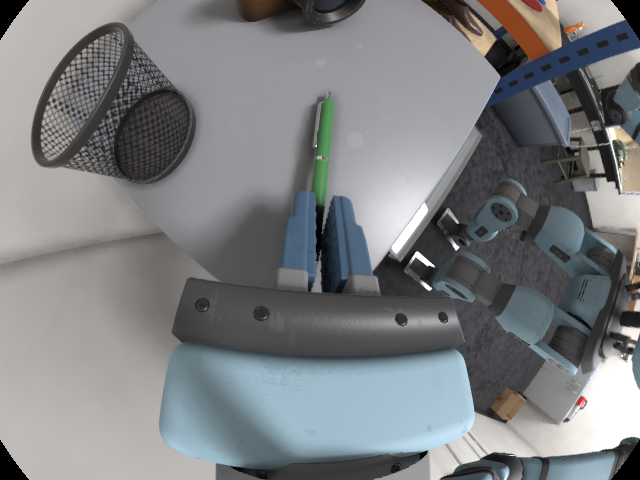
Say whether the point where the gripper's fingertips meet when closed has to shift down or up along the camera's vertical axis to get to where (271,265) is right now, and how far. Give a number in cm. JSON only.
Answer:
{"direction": "down", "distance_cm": 3.0}

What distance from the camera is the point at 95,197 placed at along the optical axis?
273 mm

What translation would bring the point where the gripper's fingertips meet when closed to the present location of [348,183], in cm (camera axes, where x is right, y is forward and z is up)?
(2.2, 3.2, 3.0)

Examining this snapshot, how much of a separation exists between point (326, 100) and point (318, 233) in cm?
9.5

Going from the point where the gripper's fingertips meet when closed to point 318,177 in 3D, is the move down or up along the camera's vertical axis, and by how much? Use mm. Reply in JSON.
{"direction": "up", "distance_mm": 27}

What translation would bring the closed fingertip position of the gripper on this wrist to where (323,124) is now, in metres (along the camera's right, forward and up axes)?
(0.003, 0.008, 0.066)

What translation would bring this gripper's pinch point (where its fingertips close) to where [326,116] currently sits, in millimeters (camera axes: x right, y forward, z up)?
(6, 8, 72)

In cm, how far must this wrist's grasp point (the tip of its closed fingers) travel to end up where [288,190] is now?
4.1

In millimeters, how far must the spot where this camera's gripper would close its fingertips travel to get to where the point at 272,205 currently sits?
44

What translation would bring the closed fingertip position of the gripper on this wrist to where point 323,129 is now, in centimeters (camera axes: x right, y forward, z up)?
(0.3, 0.8, 6.1)

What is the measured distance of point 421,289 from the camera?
1.163 m

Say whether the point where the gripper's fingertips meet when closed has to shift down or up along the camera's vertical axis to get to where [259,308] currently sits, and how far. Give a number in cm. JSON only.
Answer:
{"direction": "down", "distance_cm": 3.1}

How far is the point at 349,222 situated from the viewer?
0.340 feet

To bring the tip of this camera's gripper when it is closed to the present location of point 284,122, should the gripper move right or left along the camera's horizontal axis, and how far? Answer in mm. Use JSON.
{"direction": "left", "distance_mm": 25}

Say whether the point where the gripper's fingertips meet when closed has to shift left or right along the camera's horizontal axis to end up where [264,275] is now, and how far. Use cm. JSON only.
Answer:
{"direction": "left", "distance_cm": 4.0}

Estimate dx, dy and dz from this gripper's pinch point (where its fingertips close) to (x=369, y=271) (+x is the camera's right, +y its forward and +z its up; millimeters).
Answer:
(20, -45, -24)

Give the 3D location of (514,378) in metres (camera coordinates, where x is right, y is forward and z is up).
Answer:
(2.140, 1.507, -1.524)

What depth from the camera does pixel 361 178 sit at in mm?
164
